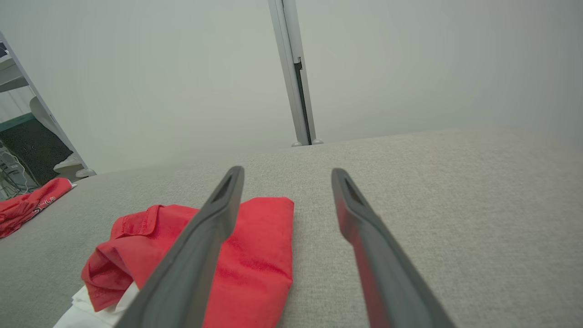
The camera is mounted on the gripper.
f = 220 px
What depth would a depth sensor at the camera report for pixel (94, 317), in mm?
It's roughly 181 mm from the lens.
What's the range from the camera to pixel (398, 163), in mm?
313 mm or so.
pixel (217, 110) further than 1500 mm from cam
nope
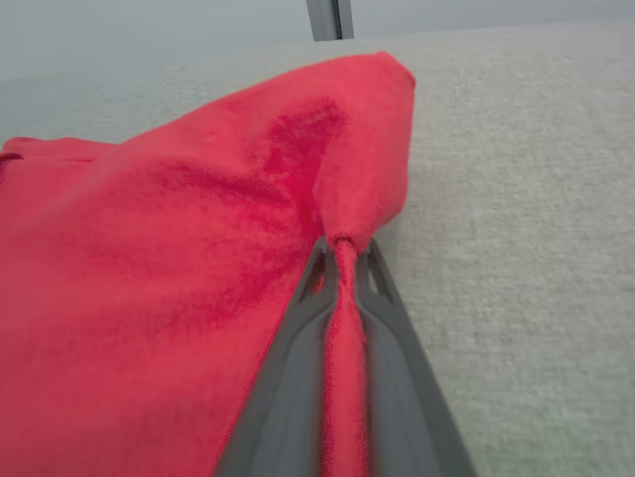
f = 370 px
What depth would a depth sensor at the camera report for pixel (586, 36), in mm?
It's roughly 222 mm from the lens.
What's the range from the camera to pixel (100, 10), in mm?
584 mm or so.
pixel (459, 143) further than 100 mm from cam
yep
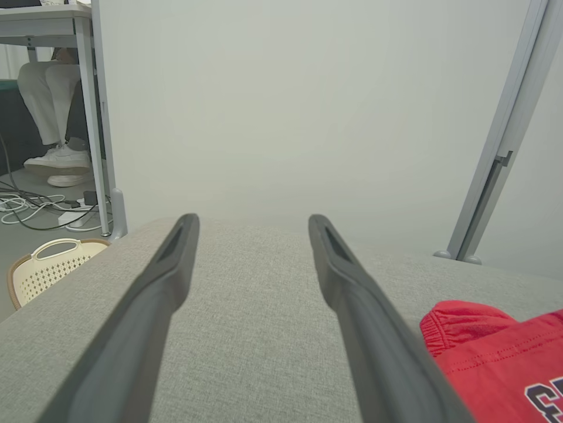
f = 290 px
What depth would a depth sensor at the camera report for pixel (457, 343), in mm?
It's roughly 237 mm from the lens.
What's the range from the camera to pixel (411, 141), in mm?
661 mm or so.
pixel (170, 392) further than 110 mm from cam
yep
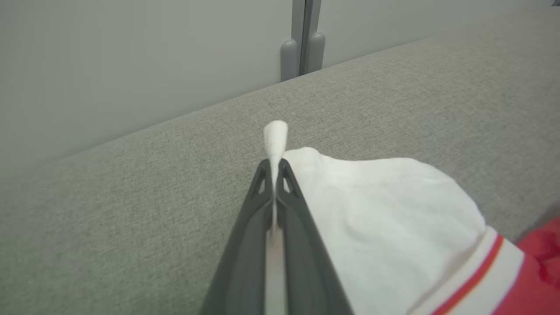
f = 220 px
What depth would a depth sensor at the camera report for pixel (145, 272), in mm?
It's roughly 105 mm from the lens.
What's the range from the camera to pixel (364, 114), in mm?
164 mm or so.
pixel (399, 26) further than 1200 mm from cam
nope
